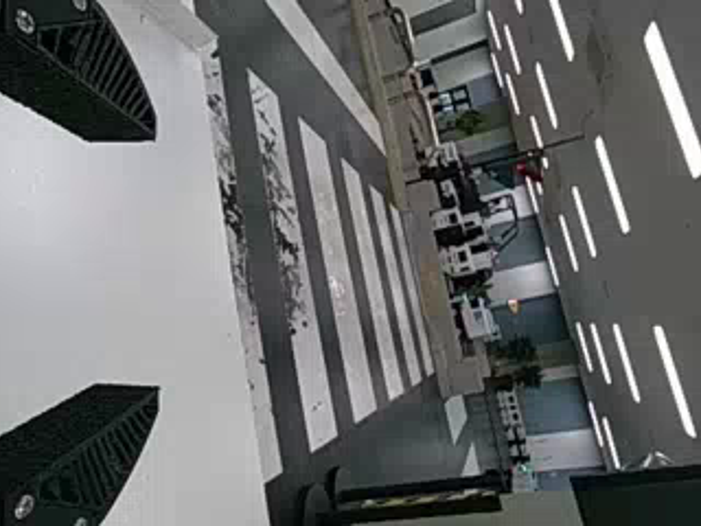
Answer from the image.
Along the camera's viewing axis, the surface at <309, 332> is 2.84 m out.
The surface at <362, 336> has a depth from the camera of 3.78 m.
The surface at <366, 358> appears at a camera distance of 3.73 m.
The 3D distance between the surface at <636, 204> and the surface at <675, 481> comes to 4.78 m.
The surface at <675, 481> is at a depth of 1.31 m.
